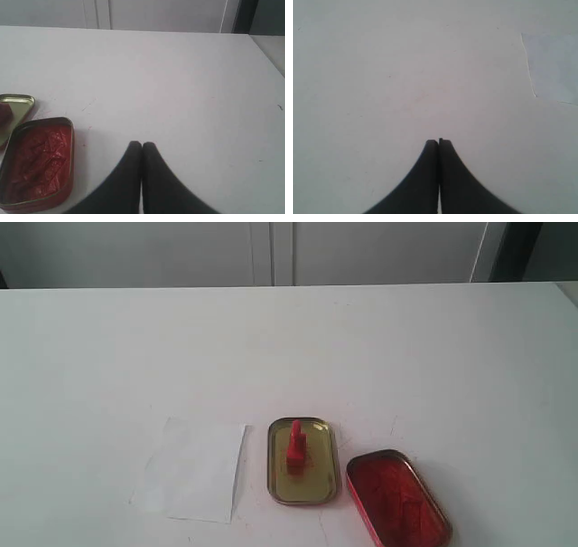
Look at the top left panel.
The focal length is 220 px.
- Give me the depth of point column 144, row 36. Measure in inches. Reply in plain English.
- In this image, the depth of point column 144, row 36 is roughly 25.4 in.
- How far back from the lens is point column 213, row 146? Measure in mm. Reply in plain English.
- The distance between the lens and point column 213, row 146 is 323 mm.
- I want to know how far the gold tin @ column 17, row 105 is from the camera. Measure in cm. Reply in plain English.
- In camera coordinates, the gold tin @ column 17, row 105 has a depth of 40.6 cm.
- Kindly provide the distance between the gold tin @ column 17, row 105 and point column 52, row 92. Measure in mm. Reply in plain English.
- The gold tin @ column 17, row 105 and point column 52, row 92 are 62 mm apart.
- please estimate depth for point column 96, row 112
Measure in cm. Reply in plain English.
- The estimated depth of point column 96, row 112 from the camera is 38.7 cm.
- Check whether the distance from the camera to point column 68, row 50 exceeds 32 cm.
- Yes
